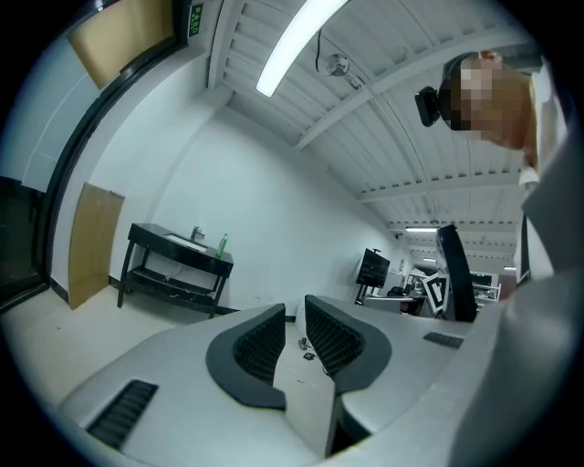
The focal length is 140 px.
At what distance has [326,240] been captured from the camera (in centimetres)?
241.0

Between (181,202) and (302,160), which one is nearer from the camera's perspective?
(181,202)

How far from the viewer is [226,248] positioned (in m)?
1.625

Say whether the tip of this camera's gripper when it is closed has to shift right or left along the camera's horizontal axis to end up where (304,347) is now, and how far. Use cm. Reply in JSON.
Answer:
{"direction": "right", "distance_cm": 13.2}

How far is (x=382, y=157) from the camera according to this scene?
5.756 feet

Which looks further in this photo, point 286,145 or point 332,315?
point 286,145

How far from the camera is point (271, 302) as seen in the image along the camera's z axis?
6.290 ft

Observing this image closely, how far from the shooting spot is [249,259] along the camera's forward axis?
176.5 cm

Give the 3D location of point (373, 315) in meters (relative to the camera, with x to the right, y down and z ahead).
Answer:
(0.049, 0.052, 0.070)

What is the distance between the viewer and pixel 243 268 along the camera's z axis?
172.7 cm

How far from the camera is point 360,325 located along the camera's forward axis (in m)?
0.062

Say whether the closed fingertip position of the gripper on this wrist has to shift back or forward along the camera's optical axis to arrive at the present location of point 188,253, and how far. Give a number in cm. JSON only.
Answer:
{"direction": "forward", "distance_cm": 89.7}

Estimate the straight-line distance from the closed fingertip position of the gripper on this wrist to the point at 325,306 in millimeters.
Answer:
26

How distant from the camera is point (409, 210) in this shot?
2660 mm

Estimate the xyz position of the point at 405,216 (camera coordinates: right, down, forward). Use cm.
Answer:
(288.4, -38.9, 296.5)

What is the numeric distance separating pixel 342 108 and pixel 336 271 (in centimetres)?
255.8

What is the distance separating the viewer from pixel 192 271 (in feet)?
4.427

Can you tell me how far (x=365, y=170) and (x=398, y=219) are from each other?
2050 mm

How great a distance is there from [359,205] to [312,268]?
5.905 ft

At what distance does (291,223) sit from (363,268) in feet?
5.410

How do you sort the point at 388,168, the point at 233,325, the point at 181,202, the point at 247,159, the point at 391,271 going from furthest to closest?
the point at 391,271, the point at 388,168, the point at 247,159, the point at 181,202, the point at 233,325

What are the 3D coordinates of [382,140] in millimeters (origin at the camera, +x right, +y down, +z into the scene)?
(1220, -1255, 1482)

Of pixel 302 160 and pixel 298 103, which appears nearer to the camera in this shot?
pixel 298 103

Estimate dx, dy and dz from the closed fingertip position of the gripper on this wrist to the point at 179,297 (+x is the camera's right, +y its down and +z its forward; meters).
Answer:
(-1.077, 0.568, 0.893)

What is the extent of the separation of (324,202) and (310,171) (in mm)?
588

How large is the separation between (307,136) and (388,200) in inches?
87.91

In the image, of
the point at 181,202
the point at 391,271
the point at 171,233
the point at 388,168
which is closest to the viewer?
the point at 171,233
